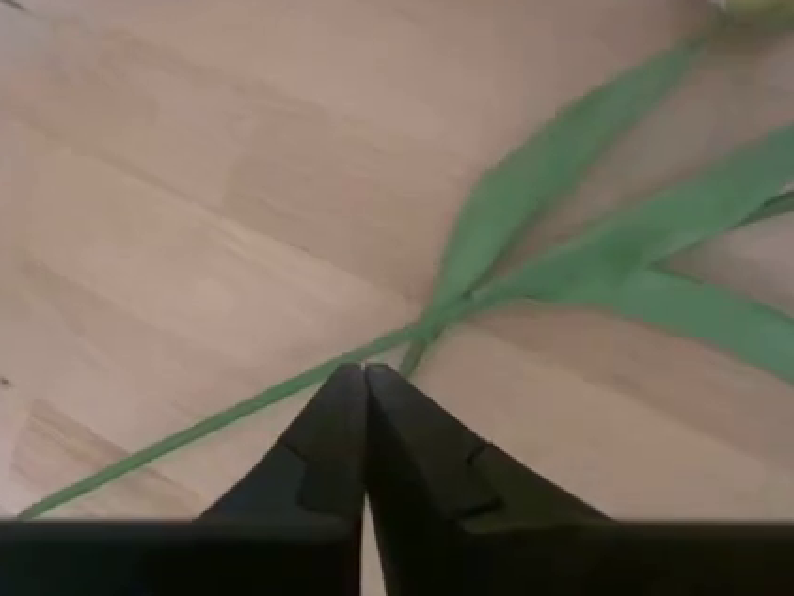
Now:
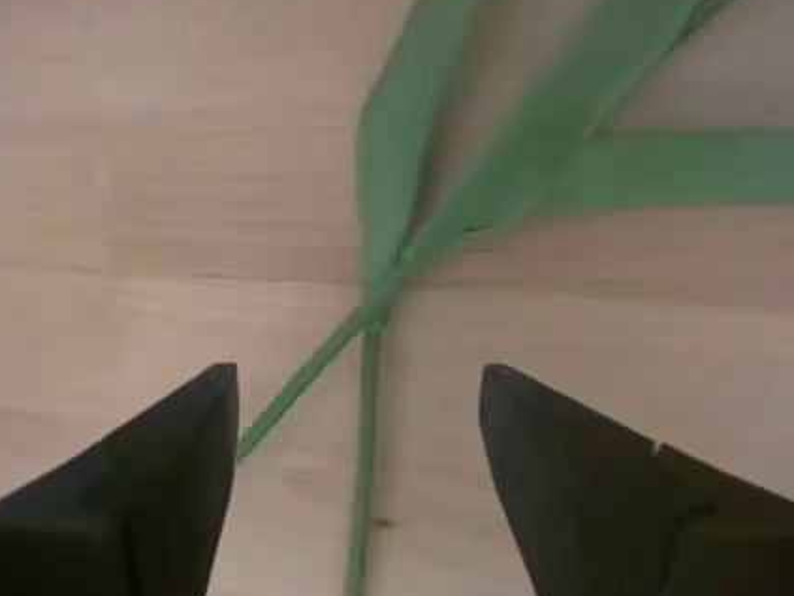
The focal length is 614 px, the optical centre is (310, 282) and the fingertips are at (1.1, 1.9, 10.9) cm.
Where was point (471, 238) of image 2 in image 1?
[525, 302]
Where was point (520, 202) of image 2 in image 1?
[577, 289]
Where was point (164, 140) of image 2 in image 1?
[312, 129]
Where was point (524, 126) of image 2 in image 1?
[600, 237]
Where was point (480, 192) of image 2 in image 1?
[547, 272]
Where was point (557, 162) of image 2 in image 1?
[614, 273]
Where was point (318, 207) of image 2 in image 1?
[413, 232]
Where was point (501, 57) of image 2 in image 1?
[603, 178]
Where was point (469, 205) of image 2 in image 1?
[539, 277]
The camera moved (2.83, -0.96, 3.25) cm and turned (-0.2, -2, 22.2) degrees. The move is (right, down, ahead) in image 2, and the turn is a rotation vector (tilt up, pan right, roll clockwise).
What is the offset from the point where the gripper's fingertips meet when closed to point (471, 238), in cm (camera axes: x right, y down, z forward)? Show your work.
Same point in image 1: (525, 302)
Lens distortion: small
Without the rotation = (525, 302) rotated by (0.2, 2, -22.2) degrees = (540, 212)
Disparity in x = 540 − 471 = 69 px
Pixels from centre = 540 − 310 = 230 px
Depth = (focal length × move right − pixels from centre × move ahead) ÷ disparity = (614 × 2.83 − 230 × 3.25) ÷ 69 = (1737.62 − 747.5) ÷ 69 = 990.12 ÷ 69 = 14.3 cm
Right of the camera = (x − centre x) × depth ÷ focal length = (471 − 310) × 14.3 ÷ 614 = 3.7 cm
Down from the camera = (y − centre y) × depth ÷ focal length = (238 − 282) × 14.3 ÷ 614 = -1.0 cm
From the fingertips = (right, down, depth) − fingertips = (3.7, -1.0, 14.3) − (1.1, 1.9, 10.9) = (2.6, -2.9, 3.4) cm
Between the fingers? no
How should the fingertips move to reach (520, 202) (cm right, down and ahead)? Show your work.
Same point in image 1: (577, 289)
Lens distortion: small
Without the rotation = (577, 289) rotated by (0.2, 2, -22.2) degrees = (584, 180)
Disparity in x = 584 − 520 = 64 px
Pixels from centre = 584 − 310 = 274 px
Depth = (focal length × move right − pixels from centre × move ahead) ÷ disparity = (614 × 2.83 − 274 × 3.25) ÷ 64 = (1737.62 − 890.5) ÷ 64 = 847.12 ÷ 64 = 13.2 cm
Right of the camera = (x − centre x) × depth ÷ focal length = (520 − 310) × 13.2 ÷ 614 = 4.5 cm
Down from the camera = (y − centre y) × depth ÷ focal length = (202 − 282) × 13.2 ÷ 614 = -1.7 cm
From the fingertips = (right, down, depth) − fingertips = (4.5, -1.7, 13.2) − (1.1, 1.9, 10.9) = (3.4, -3.6, 2.3) cm
Between the fingers? no
